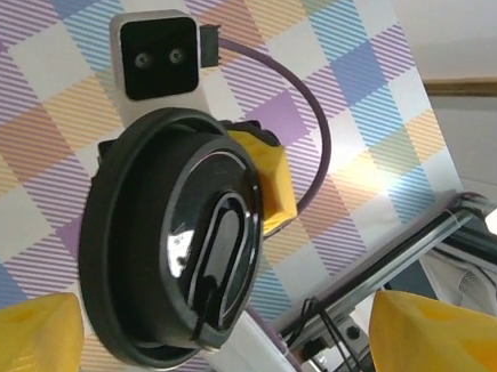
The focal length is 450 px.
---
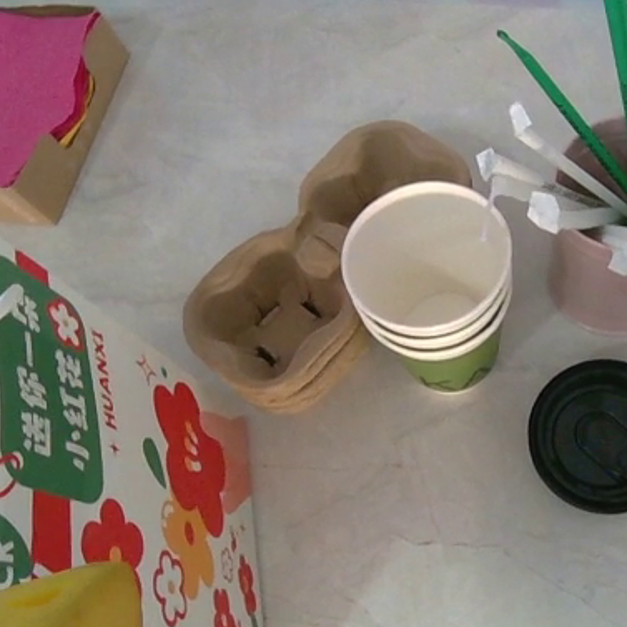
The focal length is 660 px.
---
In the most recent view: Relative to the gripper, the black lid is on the right.
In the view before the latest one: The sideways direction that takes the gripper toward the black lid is left.
